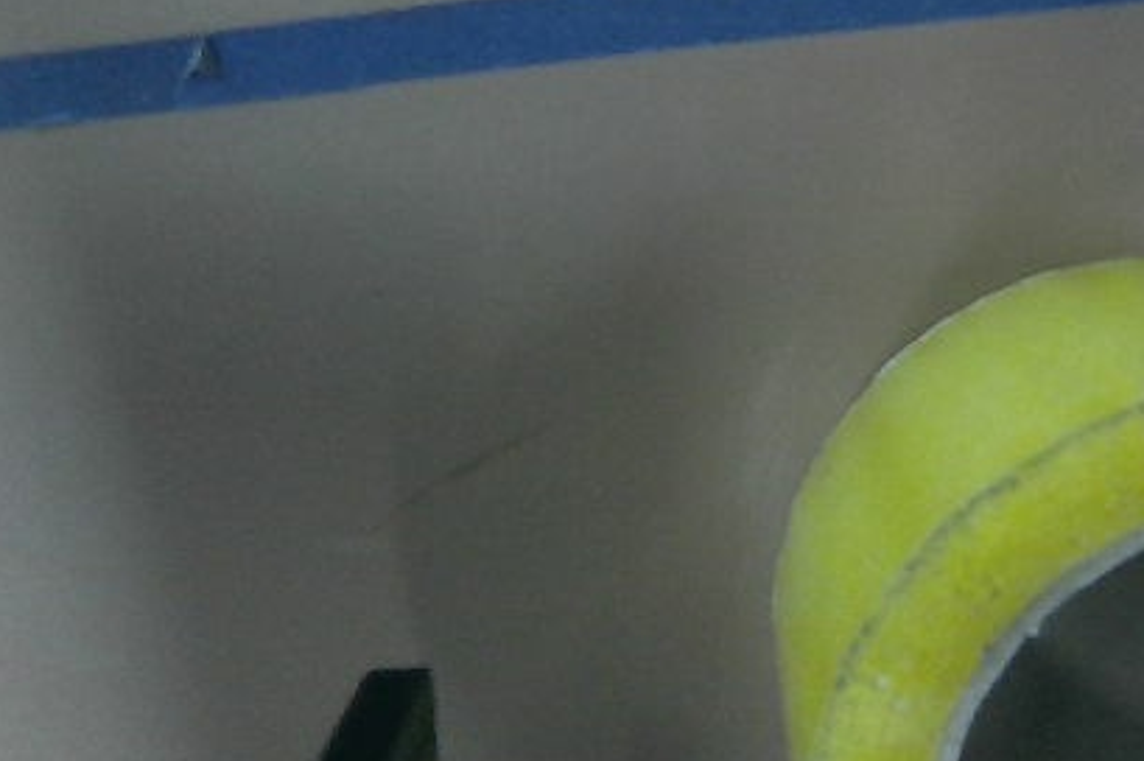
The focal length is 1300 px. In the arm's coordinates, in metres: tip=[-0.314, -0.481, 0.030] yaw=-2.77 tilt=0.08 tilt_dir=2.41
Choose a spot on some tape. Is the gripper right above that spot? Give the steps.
Tape: pixel (1109, 409)
Going straight down, the gripper lands at: (810, 705)
Gap right in the image ~ 0.034 m
Gap up in the image ~ 0.039 m
Image right, in the arm's axes = (cos(yaw), sin(yaw)) = (cos(-2.77), sin(-2.77)) = (-0.932, -0.363)
Image up, in the arm's axes = (-sin(yaw), cos(yaw)) = (0.363, -0.932)
Move = gap right * image right + gap up * image up = 0.034 * (-0.932, -0.363) + 0.039 * (0.363, -0.932) = (-0.018, -0.049) m
Goal = tip + move = (-0.314, -0.481) + (-0.018, -0.049) = (-0.332, -0.530) m
Distance to move = sqrt((-0.018)**2 + (-0.049)**2) = 0.052 m
Lined up (within 0.02 m)? 0.052 >= 0.02, so no
